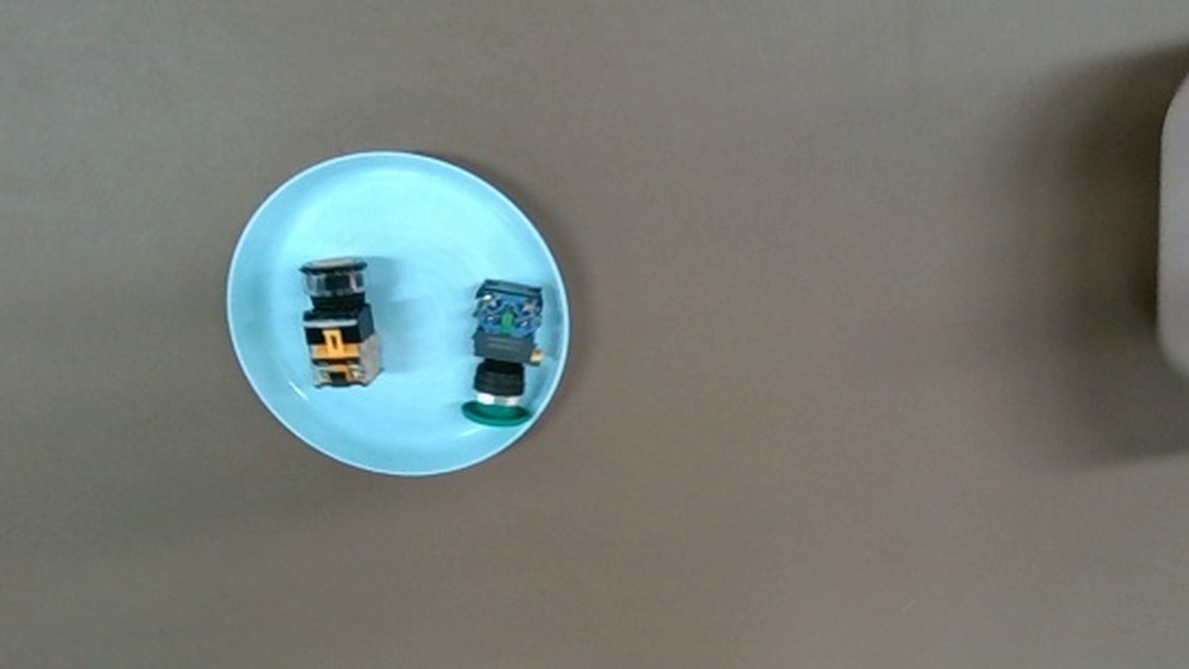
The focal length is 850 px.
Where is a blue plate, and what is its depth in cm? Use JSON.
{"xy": [436, 232], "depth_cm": 47.0}
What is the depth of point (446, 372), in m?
0.498
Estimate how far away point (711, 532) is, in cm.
54.9
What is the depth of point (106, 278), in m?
0.466
